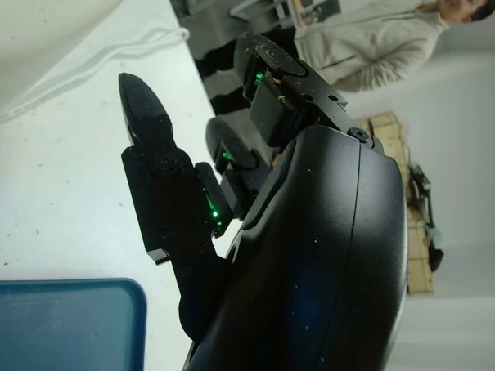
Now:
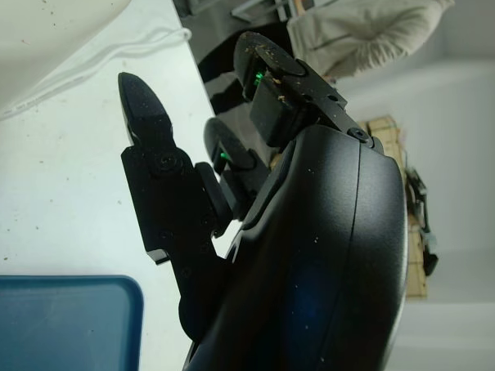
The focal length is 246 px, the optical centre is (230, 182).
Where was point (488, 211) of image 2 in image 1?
[493, 205]
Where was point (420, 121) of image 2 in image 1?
[422, 116]
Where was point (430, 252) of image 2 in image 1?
[436, 247]
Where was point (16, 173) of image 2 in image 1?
[15, 177]
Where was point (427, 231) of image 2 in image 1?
[432, 226]
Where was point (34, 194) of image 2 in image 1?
[34, 198]
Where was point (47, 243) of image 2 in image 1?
[47, 247]
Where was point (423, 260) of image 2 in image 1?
[428, 255]
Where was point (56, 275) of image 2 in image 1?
[57, 280]
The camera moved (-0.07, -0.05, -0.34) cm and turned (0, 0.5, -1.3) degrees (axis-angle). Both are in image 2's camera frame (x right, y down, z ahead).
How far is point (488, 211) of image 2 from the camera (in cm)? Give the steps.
Match in image 1: (493, 205)
Lens distortion: too large to triangulate
Depth by eye ≈ 278.2 cm
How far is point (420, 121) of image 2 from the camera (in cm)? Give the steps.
Match in image 1: (422, 116)
Lens distortion: small
Without the rotation = (422, 116) rotated by (0, -0.5, 1.3) degrees = (420, 121)
Parallax in x = 420 - 420 = 0 px, too small to triangulate
Depth by eye ≈ 291.0 cm
